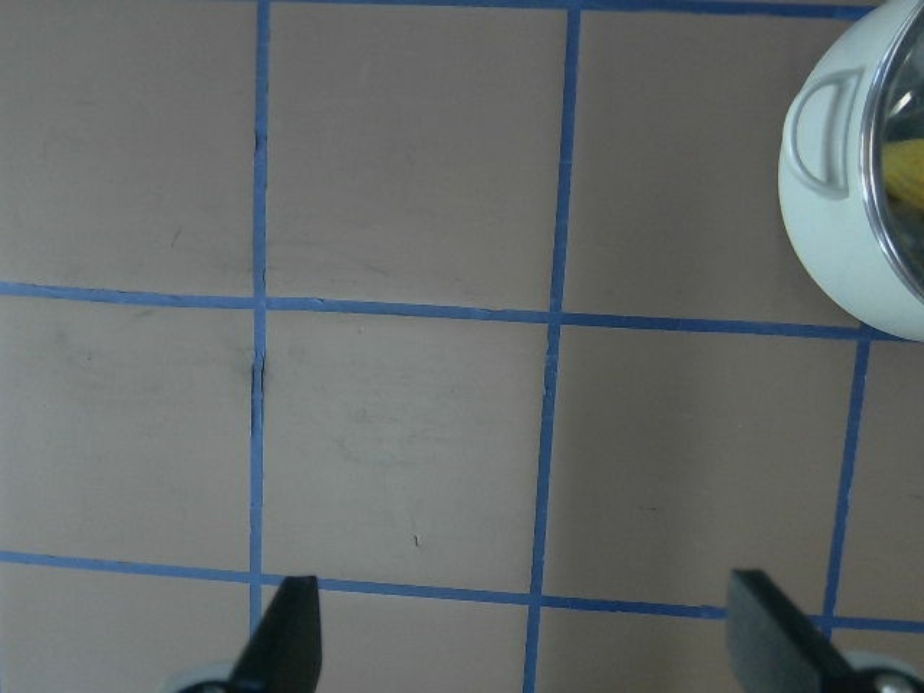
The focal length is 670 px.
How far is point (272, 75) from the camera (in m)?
0.524
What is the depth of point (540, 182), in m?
0.520
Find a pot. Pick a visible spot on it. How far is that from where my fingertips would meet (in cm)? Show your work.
Where the fingertips would meet: at (517, 588), depth ~ 16.0 cm
Pot: at (851, 201), depth ~ 39.8 cm
Ahead = object depth - fingertip depth = 39.8 - 16.0 = 23.8 cm
Right of the fingertips ~ 21.7 cm
Down from the fingertips ~ -14.5 cm
Straight-line distance = sqrt(ahead**2 + right**2 + down**2) = sqrt(23.8**2 + 21.7**2 + (-14.5)**2) = 35.3 cm
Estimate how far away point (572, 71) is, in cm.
50.9
